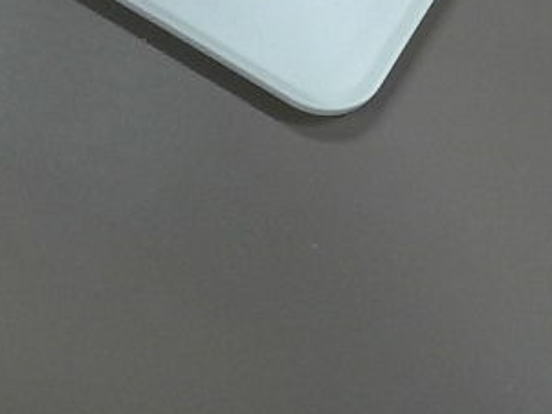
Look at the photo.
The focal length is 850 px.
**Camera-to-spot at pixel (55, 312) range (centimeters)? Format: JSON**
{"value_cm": 38.5}

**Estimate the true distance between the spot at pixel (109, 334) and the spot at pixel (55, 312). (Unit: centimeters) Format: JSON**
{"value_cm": 2.4}

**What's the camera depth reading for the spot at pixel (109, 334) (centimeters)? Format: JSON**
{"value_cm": 38.5}

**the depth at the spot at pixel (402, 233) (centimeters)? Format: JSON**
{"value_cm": 42.7}

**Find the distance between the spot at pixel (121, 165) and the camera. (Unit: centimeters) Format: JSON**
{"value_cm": 41.9}

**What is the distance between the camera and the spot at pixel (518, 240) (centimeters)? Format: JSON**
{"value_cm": 43.5}

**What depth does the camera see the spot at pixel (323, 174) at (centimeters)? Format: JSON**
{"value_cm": 43.4}

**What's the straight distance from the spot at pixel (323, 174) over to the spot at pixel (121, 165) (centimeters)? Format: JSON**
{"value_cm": 9.7}

